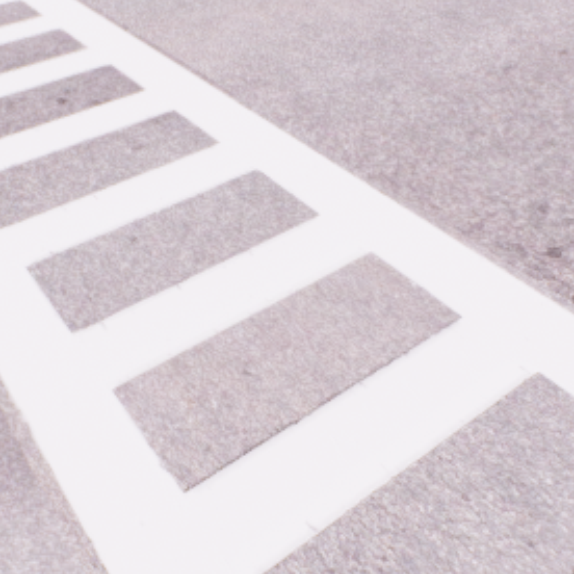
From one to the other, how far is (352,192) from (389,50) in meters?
2.66

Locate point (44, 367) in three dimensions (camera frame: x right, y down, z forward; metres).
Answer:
(-1.38, 0.46, 3.90)

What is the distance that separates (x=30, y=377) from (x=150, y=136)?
277cm

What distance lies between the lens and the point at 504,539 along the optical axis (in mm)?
2854

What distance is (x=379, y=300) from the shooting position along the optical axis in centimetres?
409

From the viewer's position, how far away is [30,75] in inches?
279

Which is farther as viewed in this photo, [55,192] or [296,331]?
[55,192]

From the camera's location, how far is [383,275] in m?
4.26

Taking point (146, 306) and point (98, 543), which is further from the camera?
point (146, 306)

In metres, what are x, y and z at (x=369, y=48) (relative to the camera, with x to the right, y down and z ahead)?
(0.88, -2.50, 7.02)

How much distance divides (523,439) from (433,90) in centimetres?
394

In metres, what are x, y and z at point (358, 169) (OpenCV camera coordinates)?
(0.58, -0.92, 5.25)

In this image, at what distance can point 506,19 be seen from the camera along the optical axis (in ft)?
24.2

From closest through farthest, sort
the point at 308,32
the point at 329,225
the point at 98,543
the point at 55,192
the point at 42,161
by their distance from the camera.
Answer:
the point at 98,543 → the point at 329,225 → the point at 55,192 → the point at 42,161 → the point at 308,32

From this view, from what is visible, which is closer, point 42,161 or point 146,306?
point 146,306

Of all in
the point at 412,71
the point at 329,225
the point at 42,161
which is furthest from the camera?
the point at 412,71

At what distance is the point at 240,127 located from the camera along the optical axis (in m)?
5.91

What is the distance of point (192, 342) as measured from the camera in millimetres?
3952

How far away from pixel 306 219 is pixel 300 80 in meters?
2.34

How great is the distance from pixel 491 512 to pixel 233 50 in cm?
574

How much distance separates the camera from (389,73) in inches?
257

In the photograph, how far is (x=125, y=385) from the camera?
3.74 meters

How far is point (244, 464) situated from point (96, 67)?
5294 millimetres
